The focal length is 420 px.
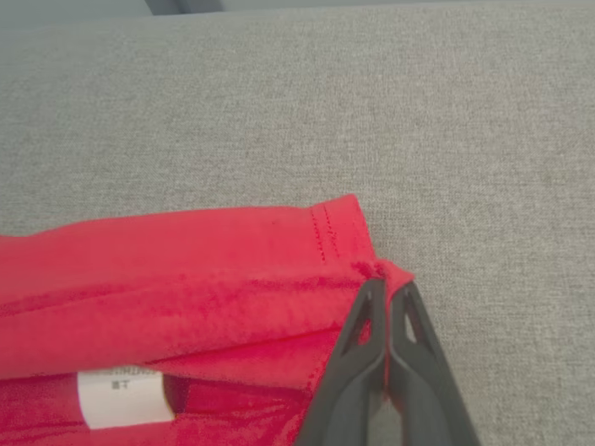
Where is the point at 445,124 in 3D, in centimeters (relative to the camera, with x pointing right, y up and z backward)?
(6.8, 4.6, -18.7)

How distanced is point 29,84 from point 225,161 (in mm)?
136

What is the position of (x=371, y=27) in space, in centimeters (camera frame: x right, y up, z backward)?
(4.2, 10.9, -23.5)

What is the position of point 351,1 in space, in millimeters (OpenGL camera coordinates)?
(66, 268, -515)

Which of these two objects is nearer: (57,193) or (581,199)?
(581,199)

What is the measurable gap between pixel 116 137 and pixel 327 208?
4.75 inches

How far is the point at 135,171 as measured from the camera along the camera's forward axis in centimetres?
20.5

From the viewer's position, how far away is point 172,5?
581 millimetres

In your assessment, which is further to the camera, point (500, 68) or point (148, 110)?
point (148, 110)

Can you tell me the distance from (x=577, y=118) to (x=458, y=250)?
9.2 centimetres

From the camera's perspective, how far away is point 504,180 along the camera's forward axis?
16.5cm

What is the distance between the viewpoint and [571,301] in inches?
5.29

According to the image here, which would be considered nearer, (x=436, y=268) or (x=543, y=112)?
(x=436, y=268)

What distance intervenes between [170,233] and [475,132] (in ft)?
0.441

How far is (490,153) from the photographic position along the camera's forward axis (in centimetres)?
17.3

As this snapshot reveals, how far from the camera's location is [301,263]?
0.459 feet

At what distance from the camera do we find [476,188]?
0.166 meters

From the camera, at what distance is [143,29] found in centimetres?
27.2

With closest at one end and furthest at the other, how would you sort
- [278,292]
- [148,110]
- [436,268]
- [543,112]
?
[278,292]
[436,268]
[543,112]
[148,110]

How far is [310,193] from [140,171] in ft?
0.260

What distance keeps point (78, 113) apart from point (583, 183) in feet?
0.801

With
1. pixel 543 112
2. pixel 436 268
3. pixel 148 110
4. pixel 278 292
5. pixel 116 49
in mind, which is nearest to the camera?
pixel 278 292

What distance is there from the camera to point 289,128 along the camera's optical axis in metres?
0.203
